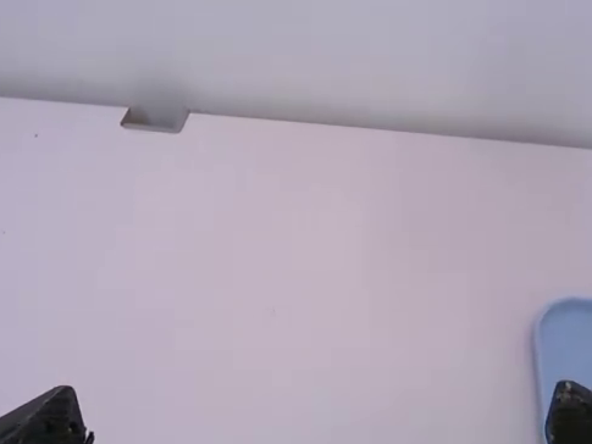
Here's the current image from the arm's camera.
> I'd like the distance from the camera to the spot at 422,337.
33.4 centimeters
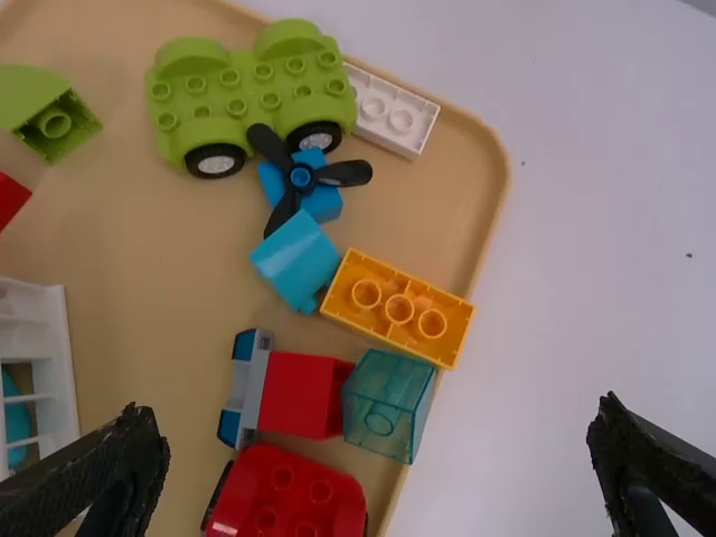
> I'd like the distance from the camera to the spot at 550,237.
24.1 centimeters
